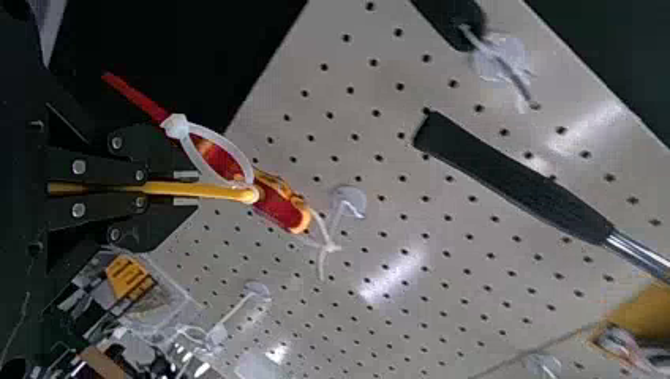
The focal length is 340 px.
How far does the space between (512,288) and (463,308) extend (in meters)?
0.058

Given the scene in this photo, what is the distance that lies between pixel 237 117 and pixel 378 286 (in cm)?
24.4

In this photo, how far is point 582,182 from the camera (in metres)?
0.289

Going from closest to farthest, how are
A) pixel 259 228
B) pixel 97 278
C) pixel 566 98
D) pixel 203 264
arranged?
pixel 566 98 → pixel 97 278 → pixel 259 228 → pixel 203 264

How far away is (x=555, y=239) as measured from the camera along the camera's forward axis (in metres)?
0.319

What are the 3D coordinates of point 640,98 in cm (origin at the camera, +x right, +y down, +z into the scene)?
(23.5, -6.9, 26.1)

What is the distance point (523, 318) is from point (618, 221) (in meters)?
0.137

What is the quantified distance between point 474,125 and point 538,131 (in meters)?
0.050

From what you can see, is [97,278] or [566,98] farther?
[97,278]

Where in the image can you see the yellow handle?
(210, 190)

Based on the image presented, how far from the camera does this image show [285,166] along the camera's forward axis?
356 mm

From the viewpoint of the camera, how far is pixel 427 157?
1.042 feet

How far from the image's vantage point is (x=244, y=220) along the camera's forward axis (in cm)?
40.3

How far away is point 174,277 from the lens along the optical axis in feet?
1.608

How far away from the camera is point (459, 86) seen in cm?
28.3

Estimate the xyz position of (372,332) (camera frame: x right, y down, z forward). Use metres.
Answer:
(0.047, 0.184, 0.433)

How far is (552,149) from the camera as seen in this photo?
0.935ft

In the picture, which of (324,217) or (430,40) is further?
(324,217)
